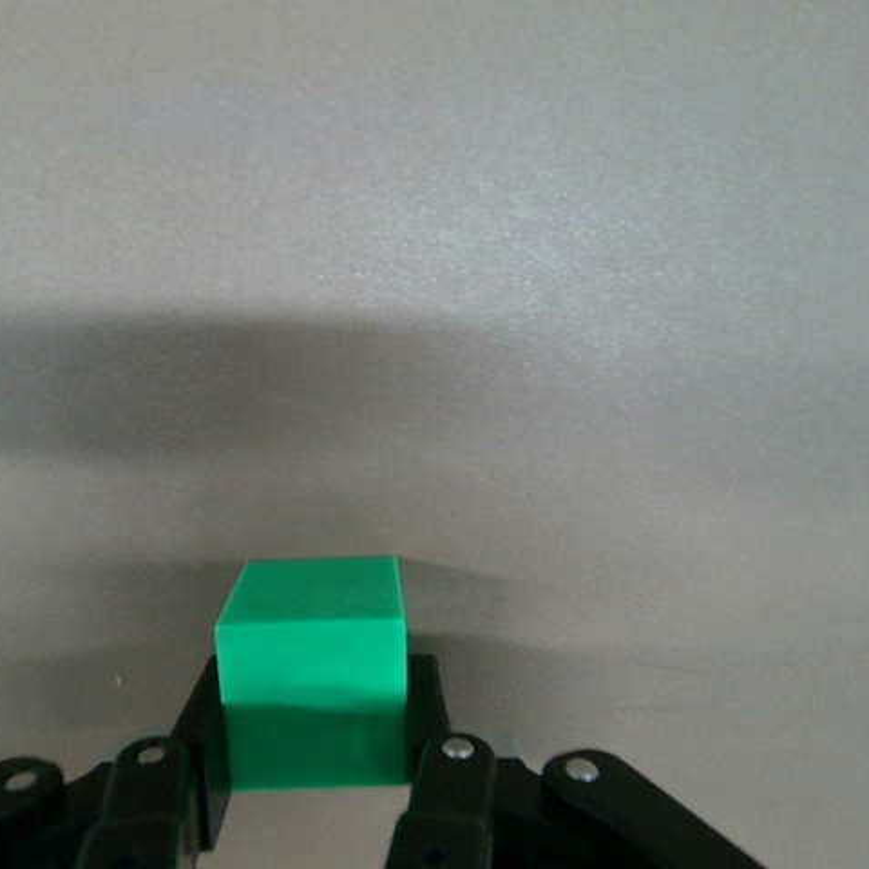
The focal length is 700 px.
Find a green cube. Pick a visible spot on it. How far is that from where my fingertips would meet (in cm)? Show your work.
Where the fingertips would meet: at (322, 692), depth ≈ 16.4 cm
Green cube: at (310, 667), depth ≈ 12.5 cm
Ahead = object depth - fingertip depth = 12.5 - 16.4 = -3.9 cm
Right of the fingertips ≈ 0.0 cm
Down from the fingertips ≈ -1.9 cm
Straight-line distance = sqrt(ahead^2 + right^2 + down^2) = sqrt((-3.9)^2 + 0.0^2 + (-1.9)^2) = 4.3 cm
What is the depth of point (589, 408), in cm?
15.1
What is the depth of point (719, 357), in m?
0.15
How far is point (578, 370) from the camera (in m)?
0.15
